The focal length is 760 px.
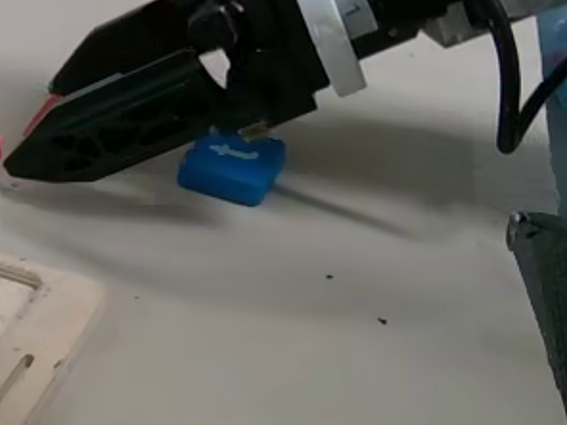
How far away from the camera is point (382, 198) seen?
10.62 inches

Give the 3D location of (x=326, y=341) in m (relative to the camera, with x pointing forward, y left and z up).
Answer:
(0.211, -0.012, -0.036)

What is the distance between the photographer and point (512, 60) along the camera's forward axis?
0.803ft

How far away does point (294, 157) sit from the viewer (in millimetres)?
283

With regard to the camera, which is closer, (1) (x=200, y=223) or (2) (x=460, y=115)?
(1) (x=200, y=223)

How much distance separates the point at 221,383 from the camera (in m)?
0.194

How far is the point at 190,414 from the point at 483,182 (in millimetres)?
152

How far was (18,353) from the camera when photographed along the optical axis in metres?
0.192

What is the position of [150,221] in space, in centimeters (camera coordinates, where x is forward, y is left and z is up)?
(24.3, 4.3, -0.3)

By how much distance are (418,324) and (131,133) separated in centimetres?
10.4

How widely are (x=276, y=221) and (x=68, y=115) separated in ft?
0.250

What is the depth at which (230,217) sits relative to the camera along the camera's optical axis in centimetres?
24.9

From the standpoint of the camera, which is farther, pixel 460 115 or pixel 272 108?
pixel 460 115

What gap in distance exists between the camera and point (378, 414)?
194mm

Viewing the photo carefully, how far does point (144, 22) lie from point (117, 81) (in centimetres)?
2.7

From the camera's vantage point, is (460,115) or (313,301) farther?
(460,115)

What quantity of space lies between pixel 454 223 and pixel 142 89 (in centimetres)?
11.5

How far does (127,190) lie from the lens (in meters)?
0.255

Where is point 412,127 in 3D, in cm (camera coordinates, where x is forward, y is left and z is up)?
(31.2, -5.2, 3.5)

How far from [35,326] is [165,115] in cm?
7.6

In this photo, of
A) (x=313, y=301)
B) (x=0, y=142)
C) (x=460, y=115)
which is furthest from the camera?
(x=460, y=115)

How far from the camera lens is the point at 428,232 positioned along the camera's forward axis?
10.13 inches

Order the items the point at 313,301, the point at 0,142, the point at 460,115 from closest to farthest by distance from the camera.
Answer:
the point at 313,301
the point at 0,142
the point at 460,115
